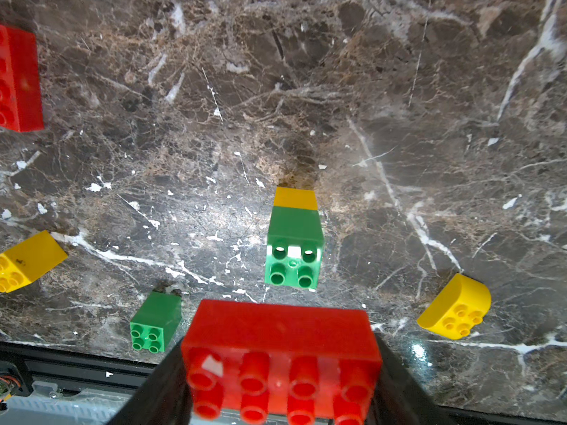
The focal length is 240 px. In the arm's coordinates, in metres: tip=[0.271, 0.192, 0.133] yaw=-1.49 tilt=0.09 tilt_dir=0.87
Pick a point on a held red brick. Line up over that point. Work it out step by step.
Held red brick: pixel (281, 353)
Where the gripper would land: (281, 347)
Offset right in the image ~ 0.001 m
Offset up in the image ~ 0.018 m, ignoring height (the point only appears below the landing spot because of the viewpoint)
Image right, in the arm's axes = (cos(yaw), sin(yaw)) = (cos(-1.49), sin(-1.49)) = (0.081, -0.997)
Image up, in the arm's axes = (-sin(yaw), cos(yaw)) = (0.997, 0.081)
Move = offset right * image right + offset up * image up = 0.001 * (0.081, -0.997) + 0.018 * (0.997, 0.081) = (0.018, 0.000) m
Target = tip + move = (0.271, 0.192) + (0.018, 0.000) = (0.289, 0.192) m
Length of the move = sqrt(0.018**2 + 0.000**2) = 0.018 m
Lined up before moving (within 0.02 m)? 0.018 < 0.02, so yes
